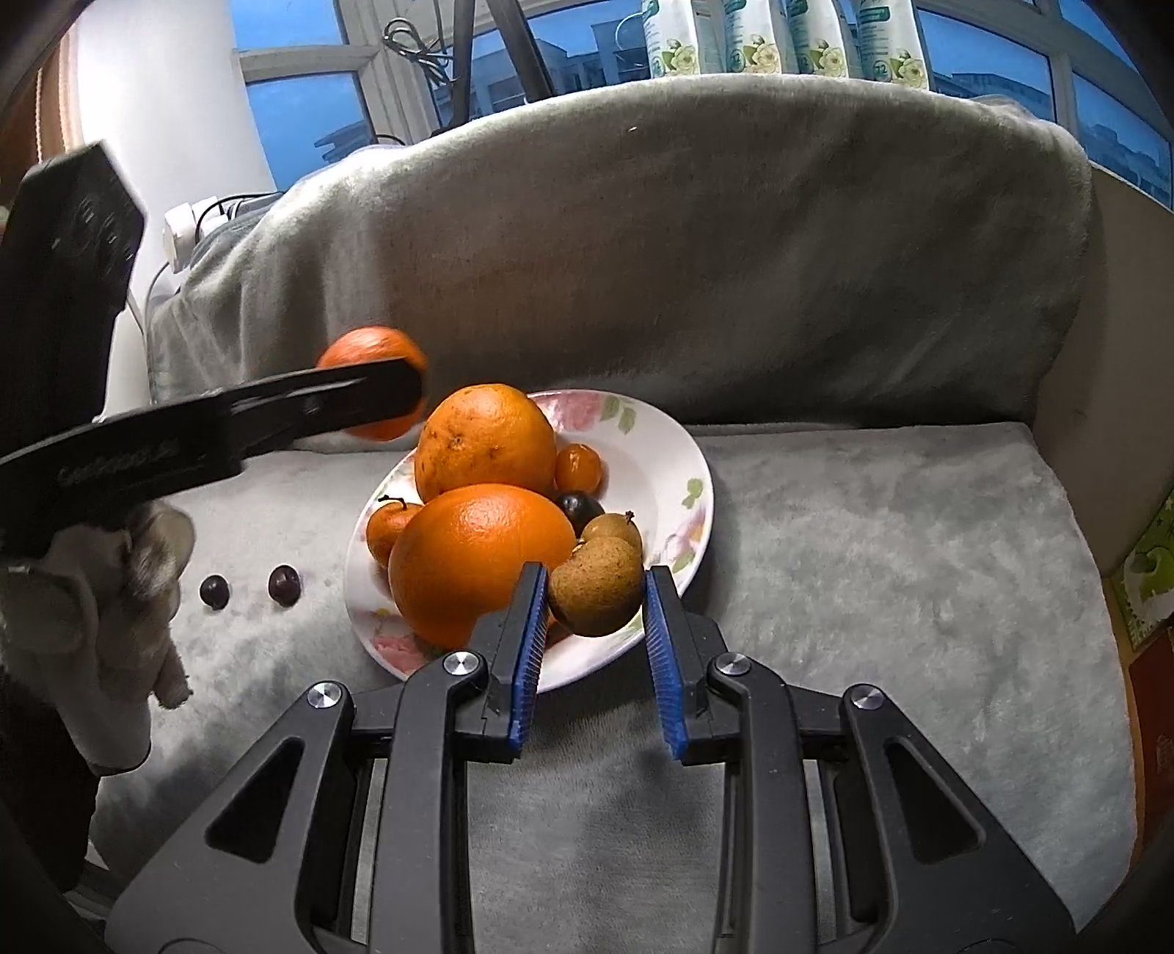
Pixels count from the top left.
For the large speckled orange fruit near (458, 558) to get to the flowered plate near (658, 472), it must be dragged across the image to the right.
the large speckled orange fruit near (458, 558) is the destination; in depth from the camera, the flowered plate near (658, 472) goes closer
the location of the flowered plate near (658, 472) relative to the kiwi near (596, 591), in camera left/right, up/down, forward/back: 3.0 centimeters to the right, 2.7 centimeters up and 10.3 centimeters forward
